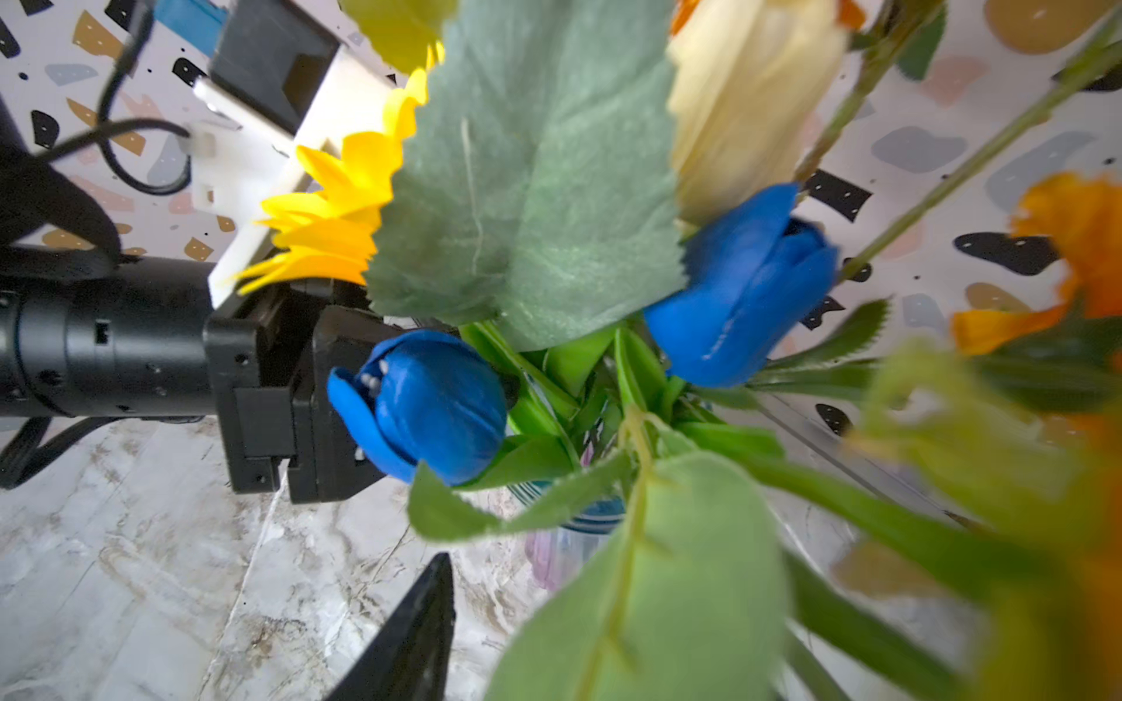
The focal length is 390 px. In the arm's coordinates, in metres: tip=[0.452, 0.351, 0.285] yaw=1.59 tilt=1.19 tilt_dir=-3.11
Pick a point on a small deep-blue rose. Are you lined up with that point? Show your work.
Small deep-blue rose: pixel (761, 276)
Where the gripper would land if lowered vertically: (569, 674)
Offset right in the image ≈ 0.042 m
Offset up in the image ≈ 0.033 m
Image right, in the arm's axes = (cos(yaw), sin(yaw)) = (cos(1.59), sin(1.59)) = (-0.019, 1.000)
Image up, in the arm's axes = (-sin(yaw), cos(yaw)) = (-1.000, -0.019)
Move = offset right · image right + offset up · image up = 0.042 · (-0.019, 1.000) + 0.033 · (-1.000, -0.019) = (-0.034, 0.041) m
Goal = tip + move = (0.452, 0.351) + (-0.034, 0.041) = (0.418, 0.392) m
Distance to move = √((-0.034)² + 0.041²) = 0.053 m
Lined up (within 0.02 m)? 0.053 ≥ 0.02, so no
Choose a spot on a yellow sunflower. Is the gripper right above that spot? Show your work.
Yellow sunflower: pixel (325, 222)
Where the gripper would land if lowered vertically: (569, 674)
Offset right in the image ≈ -0.047 m
Offset up in the image ≈ 0.049 m
Image right, in the arm's axes = (cos(yaw), sin(yaw)) = (cos(1.59), sin(1.59)) = (-0.019, 1.000)
Image up, in the arm's axes = (-sin(yaw), cos(yaw)) = (-1.000, -0.019)
Move = offset right · image right + offset up · image up = -0.047 · (-0.019, 1.000) + 0.049 · (-1.000, -0.019) = (-0.048, -0.048) m
Goal = tip + move = (0.452, 0.351) + (-0.048, -0.048) = (0.404, 0.303) m
Distance to move = √((-0.048)² + (-0.048)²) = 0.068 m
Lined up (within 0.02 m)? 0.068 ≥ 0.02, so no
